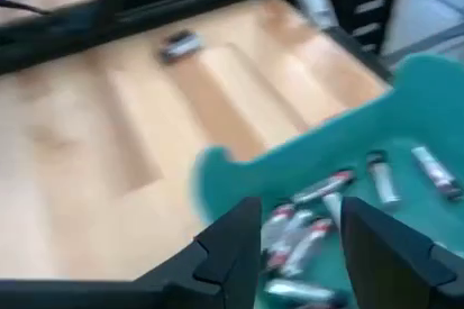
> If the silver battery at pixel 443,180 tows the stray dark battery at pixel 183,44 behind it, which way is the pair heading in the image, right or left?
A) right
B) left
A) right
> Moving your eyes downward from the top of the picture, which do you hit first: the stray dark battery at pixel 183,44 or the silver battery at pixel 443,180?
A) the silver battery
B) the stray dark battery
B) the stray dark battery
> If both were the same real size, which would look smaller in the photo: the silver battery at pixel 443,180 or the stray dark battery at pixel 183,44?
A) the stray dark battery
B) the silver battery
A) the stray dark battery
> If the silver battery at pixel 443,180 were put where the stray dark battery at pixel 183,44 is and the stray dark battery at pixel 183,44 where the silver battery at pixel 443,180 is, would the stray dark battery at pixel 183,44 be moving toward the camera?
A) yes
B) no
A) yes
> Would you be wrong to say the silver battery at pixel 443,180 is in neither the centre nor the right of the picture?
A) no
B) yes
B) yes
